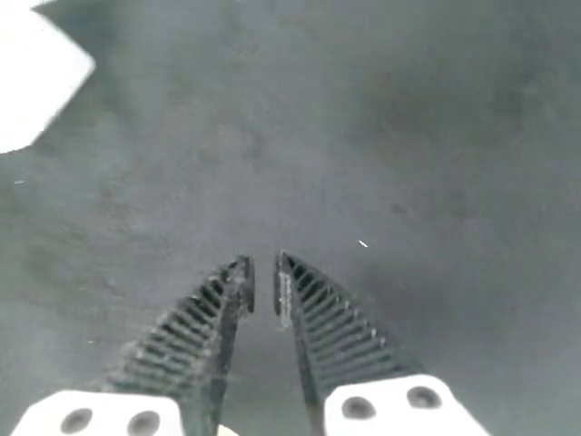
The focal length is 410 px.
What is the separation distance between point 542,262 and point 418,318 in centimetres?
6.5

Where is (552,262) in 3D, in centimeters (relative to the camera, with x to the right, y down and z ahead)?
(13.0, 2.5, 20.2)

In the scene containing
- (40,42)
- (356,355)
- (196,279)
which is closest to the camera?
(356,355)

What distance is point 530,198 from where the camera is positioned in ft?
0.629

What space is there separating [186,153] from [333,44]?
0.077m

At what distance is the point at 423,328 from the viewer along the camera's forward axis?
0.211m

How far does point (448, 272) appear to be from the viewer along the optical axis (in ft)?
0.661

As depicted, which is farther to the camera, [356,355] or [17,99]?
[17,99]

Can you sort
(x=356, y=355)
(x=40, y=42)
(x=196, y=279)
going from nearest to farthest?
(x=356, y=355) < (x=40, y=42) < (x=196, y=279)

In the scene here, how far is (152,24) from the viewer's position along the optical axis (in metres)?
0.164

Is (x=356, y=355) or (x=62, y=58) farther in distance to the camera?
(x=62, y=58)

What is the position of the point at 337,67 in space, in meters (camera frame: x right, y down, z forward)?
(0.022, -0.060, 0.172)

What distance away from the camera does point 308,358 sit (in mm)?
89

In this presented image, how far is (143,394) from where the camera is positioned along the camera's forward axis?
79 mm

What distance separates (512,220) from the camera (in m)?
0.195

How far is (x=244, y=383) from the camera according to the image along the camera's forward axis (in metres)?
0.216

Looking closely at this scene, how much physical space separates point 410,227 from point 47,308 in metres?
0.177

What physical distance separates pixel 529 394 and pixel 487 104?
161 millimetres

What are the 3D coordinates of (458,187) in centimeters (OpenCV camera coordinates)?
(7.9, -1.1, 18.9)

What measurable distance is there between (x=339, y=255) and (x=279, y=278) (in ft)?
0.255

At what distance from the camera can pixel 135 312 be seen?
20.1cm

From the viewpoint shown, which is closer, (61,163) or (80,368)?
(61,163)

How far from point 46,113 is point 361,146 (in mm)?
134
